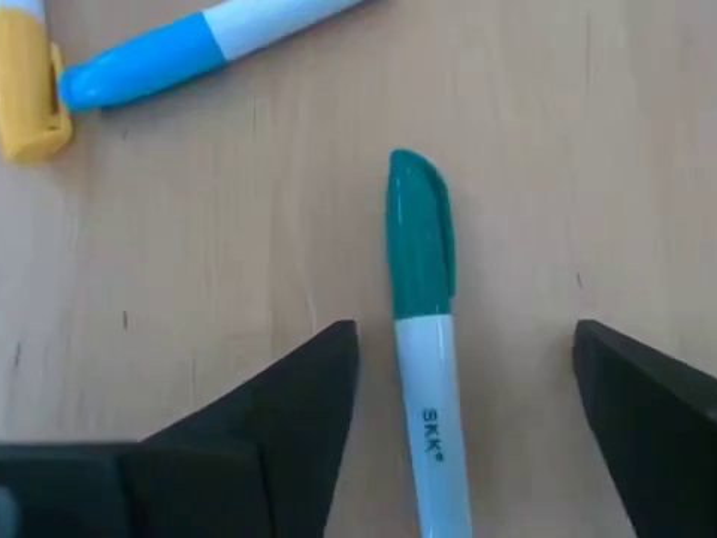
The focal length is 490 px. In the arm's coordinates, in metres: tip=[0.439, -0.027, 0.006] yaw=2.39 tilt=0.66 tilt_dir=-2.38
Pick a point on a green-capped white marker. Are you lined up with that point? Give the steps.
Green-capped white marker: pixel (423, 299)
Going straight down, the gripper lands at: (457, 350)
Error right in the image ≈ -0.008 m
Error up in the image ≈ 0.009 m
Image right, in the arm's axes = (cos(yaw), sin(yaw)) = (cos(2.39), sin(2.39)) = (-0.731, 0.683)
Image up, in the arm's axes = (-sin(yaw), cos(yaw)) = (-0.683, -0.731)
Move = error right · image right + error up · image up = -0.008 · (-0.731, 0.683) + 0.009 · (-0.683, -0.731) = (0.000, -0.012) m
Goal = tip + move = (0.439, -0.027) + (0.000, -0.012) = (0.439, -0.039) m
Distance to move = √(0.000² + (-0.012)²) = 0.012 m
Lined up (within 0.02 m)? 0.012 < 0.02, so yes
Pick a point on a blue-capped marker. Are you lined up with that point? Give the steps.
Blue-capped marker: pixel (190, 54)
Going straight down, the gripper lands at: (457, 350)
Error right in the image ≈ -0.061 m
Error up in the image ≈ 0.066 m
Image right, in the arm's axes = (cos(yaw), sin(yaw)) = (cos(2.39), sin(2.39)) = (-0.731, 0.683)
Image up, in the arm's axes = (-sin(yaw), cos(yaw)) = (-0.683, -0.731)
Move = error right · image right + error up · image up = -0.061 · (-0.731, 0.683) + 0.066 · (-0.683, -0.731) = (0.000, -0.090) m
Goal = tip + move = (0.439, -0.027) + (0.000, -0.090) = (0.439, -0.117) m
Distance to move = √(0.000² + (-0.090)²) = 0.090 m
Lined up (within 0.02 m)? 0.090 ≥ 0.02, so no
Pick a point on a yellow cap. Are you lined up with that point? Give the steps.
Yellow cap: pixel (17, 82)
Going straight down, the gripper lands at: (457, 350)
Error right in the image ≈ -0.100 m
Error up in the image ≈ 0.057 m
Image right, in the arm's axes = (cos(yaw), sin(yaw)) = (cos(2.39), sin(2.39)) = (-0.731, 0.683)
Image up, in the arm's axes = (-sin(yaw), cos(yaw)) = (-0.683, -0.731)
Move = error right · image right + error up · image up = -0.100 · (-0.731, 0.683) + 0.057 · (-0.683, -0.731) = (0.034, -0.110) m
Goal = tip + move = (0.439, -0.027) + (0.034, -0.110) = (0.473, -0.137) m
Distance to move = √(0.034² + (-0.110)²) = 0.115 m
Lined up (within 0.02 m)? 0.115 ≥ 0.02, so no
